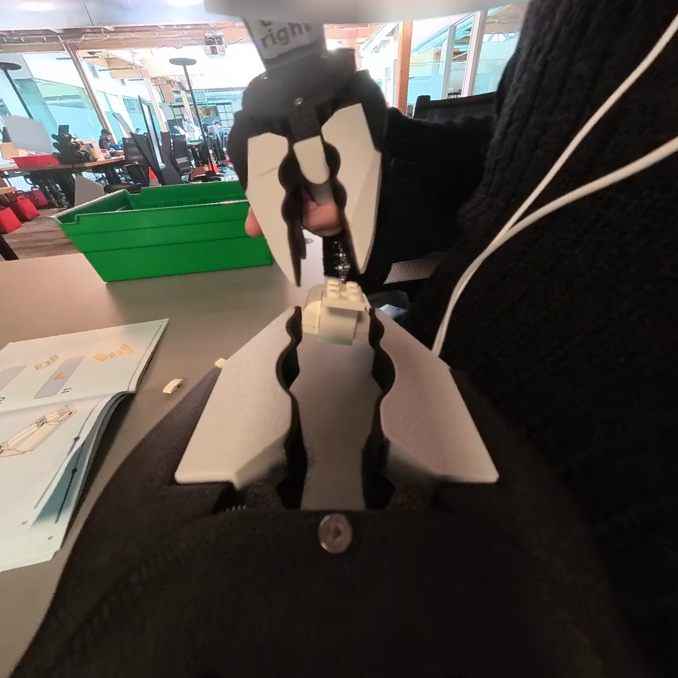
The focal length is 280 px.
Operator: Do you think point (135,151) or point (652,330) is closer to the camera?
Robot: Point (652,330).
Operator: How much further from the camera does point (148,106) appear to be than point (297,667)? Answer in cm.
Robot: 142.1 cm.
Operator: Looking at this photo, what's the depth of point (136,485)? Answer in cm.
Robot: 6.1 cm.
